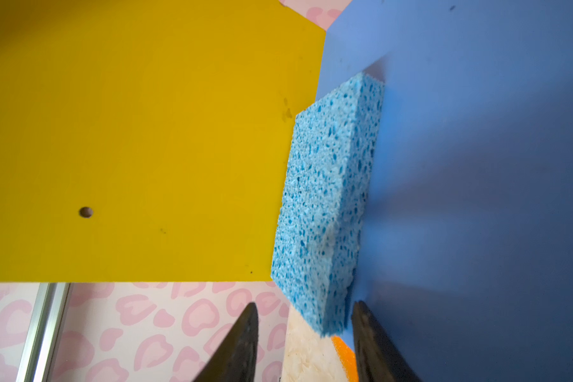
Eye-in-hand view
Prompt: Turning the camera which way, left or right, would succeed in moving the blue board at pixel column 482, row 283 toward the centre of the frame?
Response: right

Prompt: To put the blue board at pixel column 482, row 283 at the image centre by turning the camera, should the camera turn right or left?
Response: right

